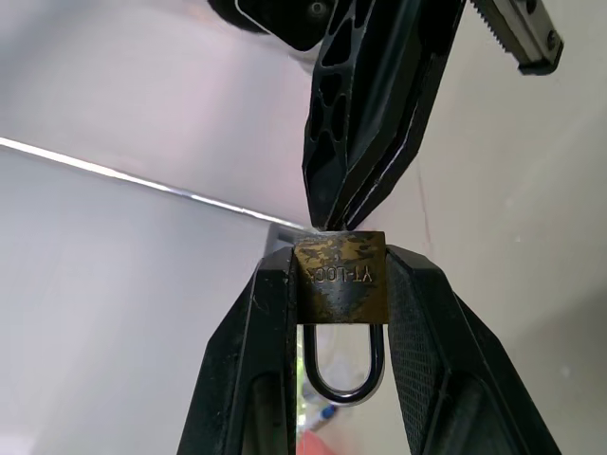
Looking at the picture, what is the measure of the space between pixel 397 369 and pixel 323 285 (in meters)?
0.03

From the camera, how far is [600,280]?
19.0cm

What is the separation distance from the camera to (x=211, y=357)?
62mm

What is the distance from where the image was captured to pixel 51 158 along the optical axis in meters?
0.96

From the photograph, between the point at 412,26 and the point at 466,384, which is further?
the point at 412,26

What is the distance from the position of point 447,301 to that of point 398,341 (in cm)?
2.1

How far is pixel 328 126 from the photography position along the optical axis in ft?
0.31

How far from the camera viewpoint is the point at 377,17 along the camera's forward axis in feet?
0.28

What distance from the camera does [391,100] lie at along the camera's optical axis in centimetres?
8.6

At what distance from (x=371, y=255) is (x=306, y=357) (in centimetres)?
3.4

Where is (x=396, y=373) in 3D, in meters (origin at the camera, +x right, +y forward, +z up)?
(0.022, 0.087, -0.034)

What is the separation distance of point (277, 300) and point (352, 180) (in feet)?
0.13

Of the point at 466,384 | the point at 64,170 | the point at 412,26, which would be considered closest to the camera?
the point at 466,384

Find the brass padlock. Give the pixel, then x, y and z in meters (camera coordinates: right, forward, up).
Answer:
(340,275), at (0.009, 0.094, -0.012)

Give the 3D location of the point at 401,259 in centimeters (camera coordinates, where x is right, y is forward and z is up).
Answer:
(2.2, 8.5, -0.7)

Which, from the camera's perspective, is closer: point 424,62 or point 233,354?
point 233,354

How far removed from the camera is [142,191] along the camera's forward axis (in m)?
1.00

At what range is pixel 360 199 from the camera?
101mm
